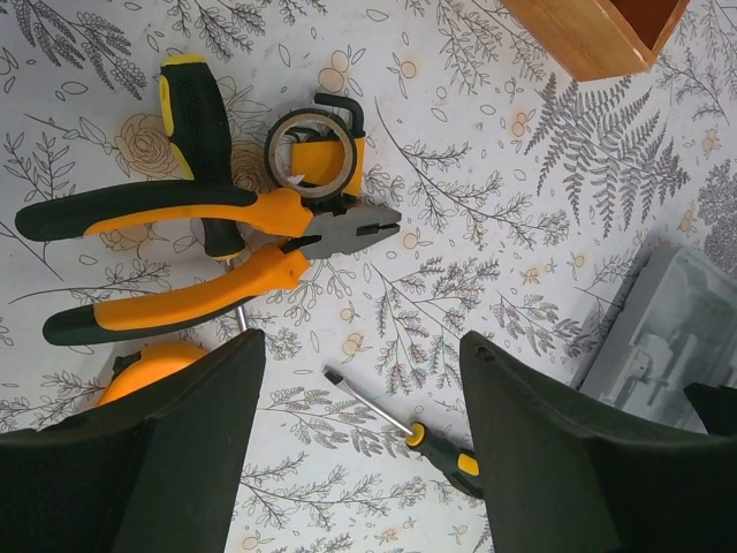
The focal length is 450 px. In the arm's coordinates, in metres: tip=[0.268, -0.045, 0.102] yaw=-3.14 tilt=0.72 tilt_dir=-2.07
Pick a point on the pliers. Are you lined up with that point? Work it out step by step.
Pliers: pixel (354, 225)
Where the gripper would land if it went straight down: (303, 285)
Error right in the image ≈ 0.028 m
Error up in the image ≈ 0.026 m
Image right, in the arm's axes = (cos(yaw), sin(yaw)) = (cos(-3.14), sin(-3.14)) = (-1.000, -0.002)
Image up, in the arm's axes = (-sin(yaw), cos(yaw)) = (0.002, -1.000)
Move = error right · image right + error up · image up = 0.028 · (-1.000, -0.002) + 0.026 · (0.002, -1.000) = (-0.028, -0.026) m
New position = tip + move = (0.268, -0.045) + (-0.028, -0.026) = (0.240, -0.071) m
Distance to move = √((-0.028)² + (-0.026)²) = 0.038 m
Lined up (within 0.02 m)? 0.038 ≥ 0.02, so no
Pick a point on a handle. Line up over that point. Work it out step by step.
Handle: pixel (270, 270)
Where the gripper would land if it went straight down: (303, 285)
Error right in the image ≈ -0.016 m
Error up in the image ≈ 0.010 m
Image right, in the arm's axes = (cos(yaw), sin(yaw)) = (cos(-3.14), sin(-3.14)) = (-1.000, -0.002)
Image up, in the arm's axes = (-sin(yaw), cos(yaw)) = (0.002, -1.000)
Move = error right · image right + error up · image up = -0.016 · (-1.000, -0.002) + 0.010 · (0.002, -1.000) = (0.016, -0.010) m
New position = tip + move = (0.268, -0.045) + (0.016, -0.010) = (0.284, -0.055) m
Distance to move = √(0.016² + (-0.010)²) = 0.019 m
Lined up before moving (within 0.02 m)? 0.019 < 0.02, so yes
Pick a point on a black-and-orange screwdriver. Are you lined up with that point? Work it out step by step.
Black-and-orange screwdriver: pixel (456, 461)
Where the gripper would land if it went straight down: (303, 285)
Error right in the image ≈ 0.096 m
Error up in the image ≈ -0.127 m
Image right, in the arm's axes = (cos(yaw), sin(yaw)) = (cos(-3.14), sin(-3.14)) = (-1.000, -0.002)
Image up, in the arm's axes = (-sin(yaw), cos(yaw)) = (0.002, -1.000)
Move = error right · image right + error up · image up = 0.096 · (-1.000, -0.002) + (-0.127) · (0.002, -1.000) = (-0.096, 0.127) m
New position = tip + move = (0.268, -0.045) + (-0.096, 0.127) = (0.172, 0.082) m
Distance to move = √((-0.096)² + 0.127²) = 0.159 m
Lined up (within 0.02 m)? 0.159 ≥ 0.02, so no
